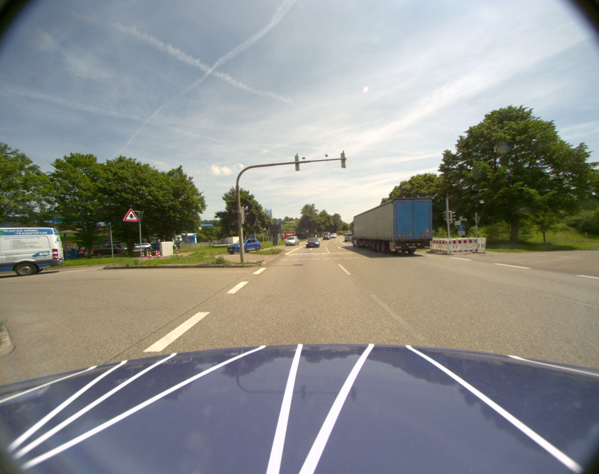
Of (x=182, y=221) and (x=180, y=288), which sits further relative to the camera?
(x=182, y=221)

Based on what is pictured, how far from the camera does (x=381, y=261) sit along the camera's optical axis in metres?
12.8

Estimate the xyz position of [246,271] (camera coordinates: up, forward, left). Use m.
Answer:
(-1.57, 10.30, 2.66)

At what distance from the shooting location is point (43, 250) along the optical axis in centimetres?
1167

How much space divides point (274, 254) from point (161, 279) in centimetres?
1000

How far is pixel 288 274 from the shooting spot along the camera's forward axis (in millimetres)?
9188

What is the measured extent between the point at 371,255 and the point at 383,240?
147 centimetres

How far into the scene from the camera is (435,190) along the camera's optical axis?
2716 cm

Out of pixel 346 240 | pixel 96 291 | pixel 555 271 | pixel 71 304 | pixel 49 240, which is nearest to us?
pixel 71 304

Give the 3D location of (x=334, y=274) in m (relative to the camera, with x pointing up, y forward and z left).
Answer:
(-1.51, 8.98, -1.46)

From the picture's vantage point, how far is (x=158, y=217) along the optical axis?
83.1 feet

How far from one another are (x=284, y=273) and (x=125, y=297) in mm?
5555

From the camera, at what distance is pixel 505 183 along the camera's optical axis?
70.2 feet

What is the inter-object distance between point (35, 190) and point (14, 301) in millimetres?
23047

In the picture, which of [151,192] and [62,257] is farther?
[151,192]

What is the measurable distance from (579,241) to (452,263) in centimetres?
2695

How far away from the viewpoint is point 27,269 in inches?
443

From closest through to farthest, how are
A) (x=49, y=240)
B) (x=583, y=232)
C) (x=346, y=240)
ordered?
1. (x=49, y=240)
2. (x=583, y=232)
3. (x=346, y=240)

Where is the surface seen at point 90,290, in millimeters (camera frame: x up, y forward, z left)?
(-1828, 7493, 7503)

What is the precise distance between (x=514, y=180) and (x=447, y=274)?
2156 cm

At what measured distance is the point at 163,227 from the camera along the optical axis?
27.2 meters

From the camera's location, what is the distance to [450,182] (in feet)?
76.1
